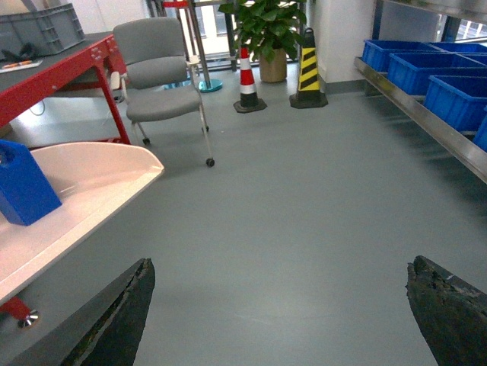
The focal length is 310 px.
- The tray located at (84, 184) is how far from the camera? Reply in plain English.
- 38.5 cm.
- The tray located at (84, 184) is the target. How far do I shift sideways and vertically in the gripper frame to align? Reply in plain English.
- The gripper should go 22.2 cm to the left and 11.6 cm down.
